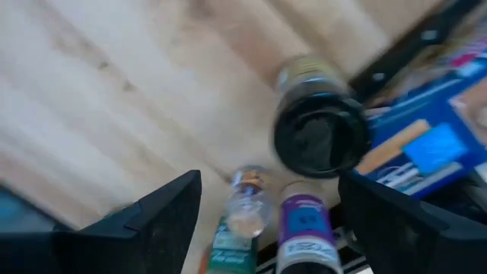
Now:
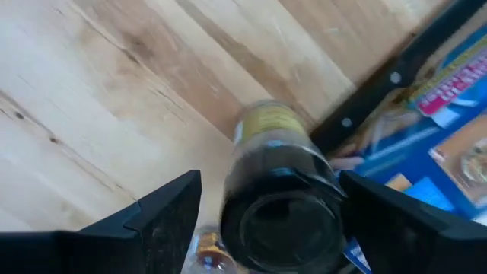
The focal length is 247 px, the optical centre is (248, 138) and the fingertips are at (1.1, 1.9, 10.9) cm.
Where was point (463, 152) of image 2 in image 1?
[483, 103]
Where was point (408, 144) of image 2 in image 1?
[432, 93]
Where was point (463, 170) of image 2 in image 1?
[478, 117]
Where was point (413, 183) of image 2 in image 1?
[432, 126]
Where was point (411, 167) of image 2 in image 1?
[432, 112]
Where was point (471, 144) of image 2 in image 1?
out of view
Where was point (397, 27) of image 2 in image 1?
out of view
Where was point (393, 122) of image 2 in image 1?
[421, 76]
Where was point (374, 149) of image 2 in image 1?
[401, 99]
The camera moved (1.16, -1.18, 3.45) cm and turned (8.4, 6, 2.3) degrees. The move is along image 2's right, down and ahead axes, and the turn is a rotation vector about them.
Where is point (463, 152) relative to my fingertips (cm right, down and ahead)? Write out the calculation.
Same point in image 1: (483, 103)
Lens distortion: small
With the camera's turn undone = (483, 103) rotated by (-8.4, -6, -2.3) degrees = (435, 133)
Shift in x = 435 − 463 = -28 px
Pixels from centre = 435 − 248 = 187 px
Depth = (focal length × move right − pixels from centre × move ahead) ÷ shift = (247 × 1.16 − 187 × 3.45) ÷ (-28) = (286.52 − 645.15) ÷ (-28) = -358.63 ÷ (-28) = 12.8 cm
Right of the camera ≈ 11.3 cm
Down from the camera ≈ 0.8 cm
Offset = (right, down, depth) − fingertips = (11.3, 0.8, 12.8) − (1.1, 1.9, 10.9) = (10.2, -1.1, 1.9) cm
Between the fingers? no
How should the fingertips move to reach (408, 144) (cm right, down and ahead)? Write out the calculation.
Same point in image 1: (432, 93)
Lens distortion: small
With the camera's turn undone = (432, 93) rotated by (-8.4, -6, -2.3) degrees = (391, 125)
Shift in y = 125 − 144 = -19 px
Pixels from centre = 125 − 138 = -13 px
Depth = (focal length × move down − pixels from centre × move ahead) ÷ shift = (247 × (-1.18) − (-13) × 3.45) ÷ (-19) = (-291.46 − (-44.85)) ÷ (-19) = -246.61 ÷ (-19) = 13.0 cm
Right of the camera = (x − centre x) × depth ÷ focal length = (408 − 248) × 13.0 ÷ 247 = 8.4 cm
Down from the camera = (y − centre y) × depth ÷ focal length = (144 − 138) × 13.0 ÷ 247 = 0.3 cm
Offset = (right, down, depth) − fingertips = (8.4, 0.3, 13.0) − (1.1, 1.9, 10.9) = (7.3, -1.6, 2.1) cm
Between the fingers? no
